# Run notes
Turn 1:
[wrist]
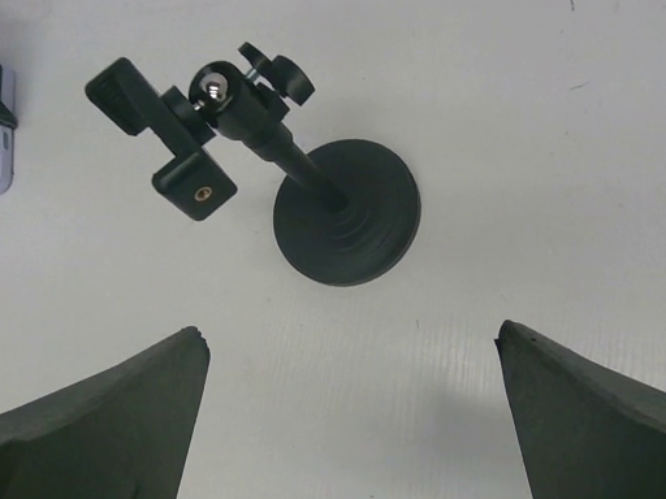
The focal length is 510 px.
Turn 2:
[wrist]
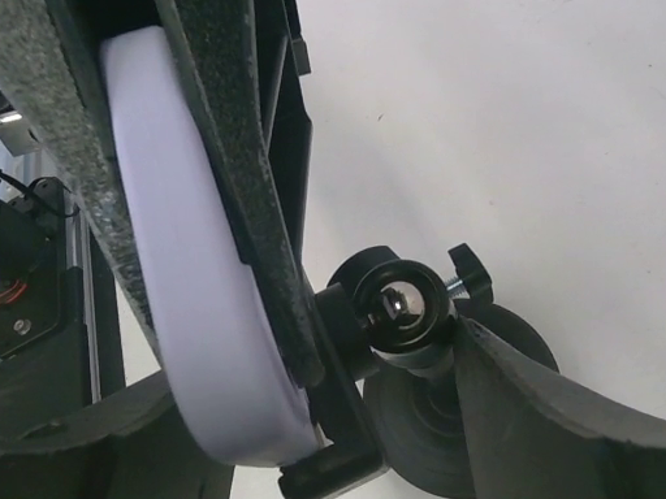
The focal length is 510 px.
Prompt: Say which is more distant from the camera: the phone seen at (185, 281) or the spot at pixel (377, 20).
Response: The spot at pixel (377, 20).

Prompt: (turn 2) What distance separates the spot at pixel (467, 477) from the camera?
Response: ~26.1 cm.

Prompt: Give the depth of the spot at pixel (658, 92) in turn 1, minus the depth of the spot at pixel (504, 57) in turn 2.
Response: -9.7 cm.

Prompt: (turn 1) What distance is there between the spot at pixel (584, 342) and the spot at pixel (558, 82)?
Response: ~18.2 cm.

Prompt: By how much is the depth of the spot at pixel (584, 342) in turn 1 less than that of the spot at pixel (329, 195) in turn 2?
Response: 11.2 cm.

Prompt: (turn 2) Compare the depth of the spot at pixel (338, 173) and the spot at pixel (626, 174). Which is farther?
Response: The spot at pixel (338, 173).

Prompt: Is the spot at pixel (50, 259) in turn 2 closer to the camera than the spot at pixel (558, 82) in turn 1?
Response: No.

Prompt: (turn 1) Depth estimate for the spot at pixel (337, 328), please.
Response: ~36.2 cm.

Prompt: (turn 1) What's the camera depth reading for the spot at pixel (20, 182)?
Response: ~51.6 cm.

